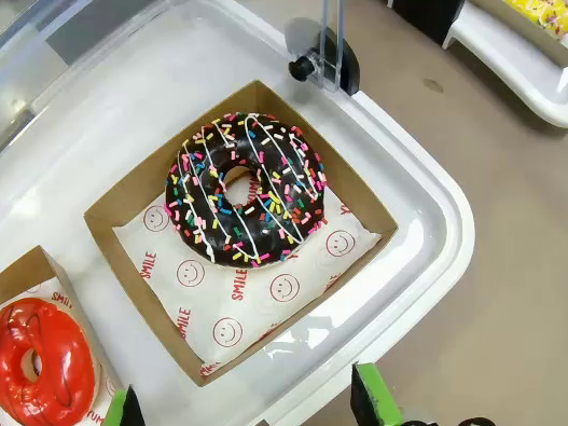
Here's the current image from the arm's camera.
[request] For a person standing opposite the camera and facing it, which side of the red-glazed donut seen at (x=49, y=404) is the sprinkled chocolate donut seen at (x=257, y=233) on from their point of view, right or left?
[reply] Left
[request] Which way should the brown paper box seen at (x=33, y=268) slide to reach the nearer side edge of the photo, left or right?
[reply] Left
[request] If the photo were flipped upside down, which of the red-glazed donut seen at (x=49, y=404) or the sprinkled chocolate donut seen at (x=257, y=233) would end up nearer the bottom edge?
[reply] The sprinkled chocolate donut
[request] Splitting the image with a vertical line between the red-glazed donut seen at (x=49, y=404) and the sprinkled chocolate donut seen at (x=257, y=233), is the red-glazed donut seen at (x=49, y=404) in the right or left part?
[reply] Left
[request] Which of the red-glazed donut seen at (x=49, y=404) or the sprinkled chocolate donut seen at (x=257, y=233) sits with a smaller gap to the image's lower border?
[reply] The red-glazed donut
